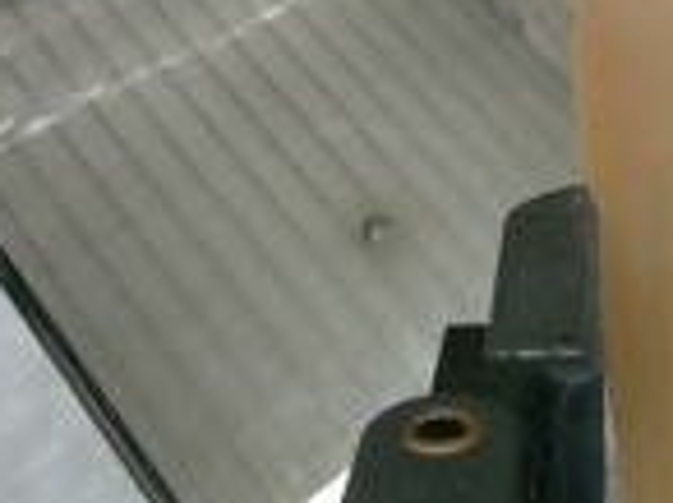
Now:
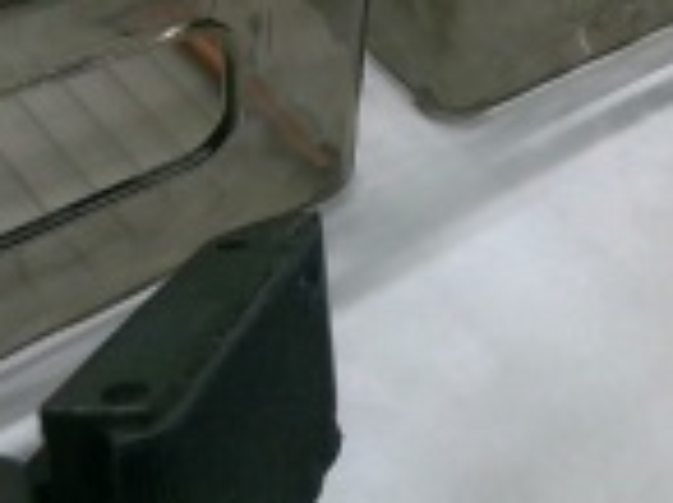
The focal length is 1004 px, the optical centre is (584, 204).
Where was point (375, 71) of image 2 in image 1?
out of view
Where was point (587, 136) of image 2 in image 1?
out of view
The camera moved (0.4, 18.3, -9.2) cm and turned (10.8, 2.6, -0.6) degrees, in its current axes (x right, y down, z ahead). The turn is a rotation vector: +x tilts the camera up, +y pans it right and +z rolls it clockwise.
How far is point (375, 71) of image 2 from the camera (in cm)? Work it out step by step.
Same point in image 1: out of view, so can't triangulate
Estimated depth ≈ 25.4 cm
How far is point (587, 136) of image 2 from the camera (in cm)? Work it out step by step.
Same point in image 1: out of view, so can't triangulate
Estimated depth ≈ 25.6 cm
